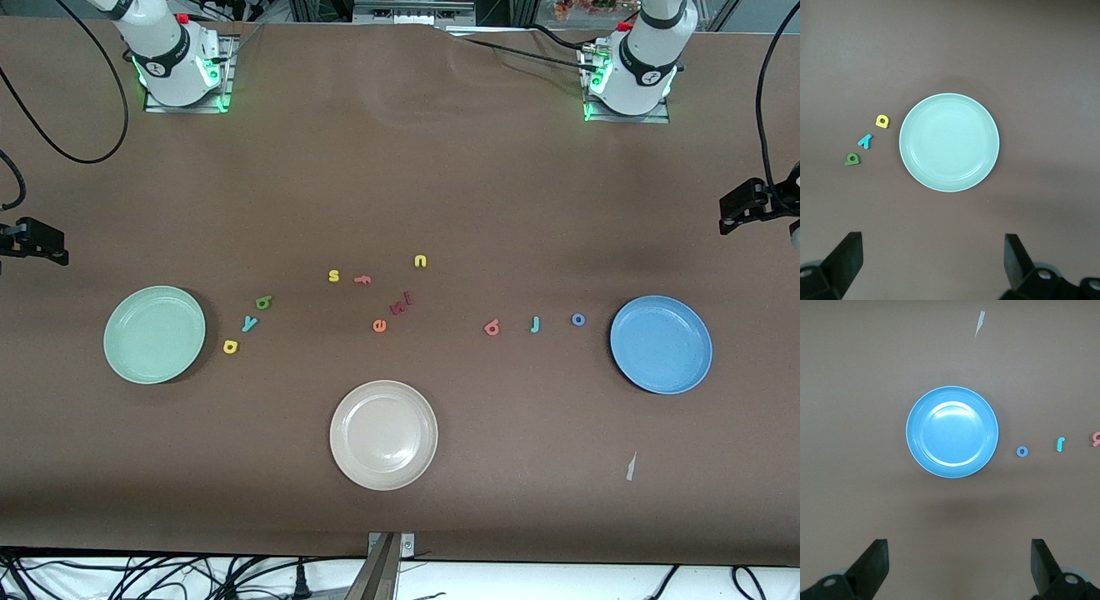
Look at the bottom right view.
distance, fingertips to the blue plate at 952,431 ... 0.391 metres.
